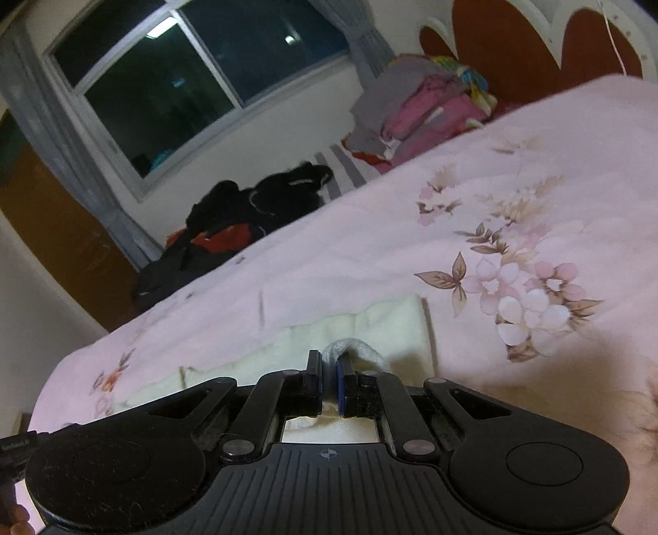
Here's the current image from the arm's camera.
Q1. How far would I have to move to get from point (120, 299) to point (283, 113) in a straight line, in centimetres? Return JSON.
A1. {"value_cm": 185.9}

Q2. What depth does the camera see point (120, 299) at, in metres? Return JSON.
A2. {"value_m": 2.064}

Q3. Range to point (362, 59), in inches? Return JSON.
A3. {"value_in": 53.9}

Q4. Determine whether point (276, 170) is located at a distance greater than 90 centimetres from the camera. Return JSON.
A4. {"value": true}

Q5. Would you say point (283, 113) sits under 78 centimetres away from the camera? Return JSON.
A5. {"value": false}

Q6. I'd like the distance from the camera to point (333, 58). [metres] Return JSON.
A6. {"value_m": 1.438}

